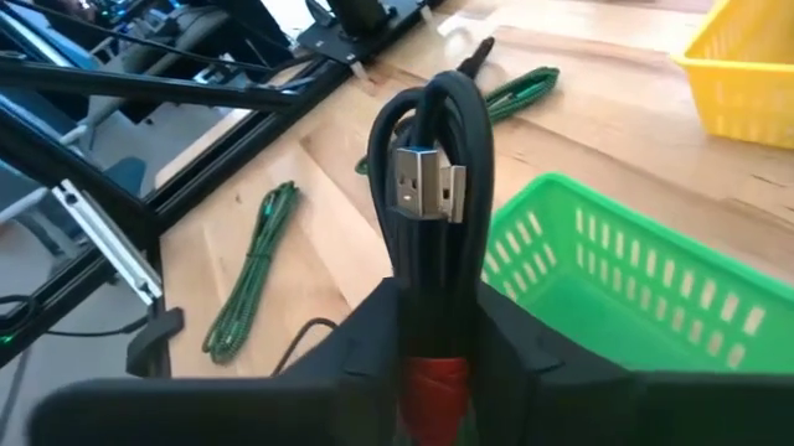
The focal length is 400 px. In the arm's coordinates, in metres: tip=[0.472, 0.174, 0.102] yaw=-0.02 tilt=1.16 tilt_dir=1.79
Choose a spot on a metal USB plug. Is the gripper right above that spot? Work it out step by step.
Metal USB plug: pixel (431, 185)
Where the gripper would land: (433, 293)
Gap right in the image: about 0.016 m
Gap up in the image: about 0.000 m
Image right, in the arm's axes = (cos(yaw), sin(yaw)) = (cos(-0.02), sin(-0.02)) = (1.000, -0.020)
Image up, in the arm's axes = (-sin(yaw), cos(yaw)) = (0.020, 1.000)
Move = gap right * image right + gap up * image up = 0.016 * (1.000, -0.020) + 0.000 * (0.020, 1.000) = (0.016, 0.000) m
New position = tip + move = (0.472, 0.174) + (0.016, 0.000) = (0.488, 0.174) m
Length of the move = sqrt(0.016^2 + 0.000^2) = 0.016 m
Lined up (within 0.02 m)? 0.016 < 0.02, so yes
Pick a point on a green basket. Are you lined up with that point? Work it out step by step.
Green basket: pixel (658, 302)
Where the gripper would land: (433, 293)
Gap right in the image: about 0.062 m
Gap up in the image: about 0.027 m (measured parallel to the ground, though from here the point appears below the landing spot)
Image right, in the arm's axes = (cos(yaw), sin(yaw)) = (cos(-0.02), sin(-0.02)) = (1.000, -0.020)
Image up, in the arm's axes = (-sin(yaw), cos(yaw)) = (0.020, 1.000)
Move = gap right * image right + gap up * image up = 0.062 * (1.000, -0.020) + 0.027 * (0.020, 1.000) = (0.063, 0.026) m
New position = tip + move = (0.472, 0.174) + (0.063, 0.026) = (0.535, 0.200) m
Length of the move = sqrt(0.063^2 + 0.026^2) = 0.068 m
Lined up (within 0.02 m)? 0.068 >= 0.02, so no
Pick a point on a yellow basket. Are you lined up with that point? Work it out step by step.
Yellow basket: pixel (732, 32)
Where the gripper would land: (433, 293)
Gap right in the image: about 0.144 m
Gap up in the image: about 0.147 m
Image right, in the arm's axes = (cos(yaw), sin(yaw)) = (cos(-0.02), sin(-0.02)) = (1.000, -0.020)
Image up, in the arm's axes = (-sin(yaw), cos(yaw)) = (0.020, 1.000)
Move = gap right * image right + gap up * image up = 0.144 * (1.000, -0.020) + 0.147 * (0.020, 1.000) = (0.147, 0.144) m
New position = tip + move = (0.472, 0.174) + (0.147, 0.144) = (0.619, 0.318) m
Length of the move = sqrt(0.147^2 + 0.144^2) = 0.206 m
Lined up (within 0.02 m)? 0.206 >= 0.02, so no
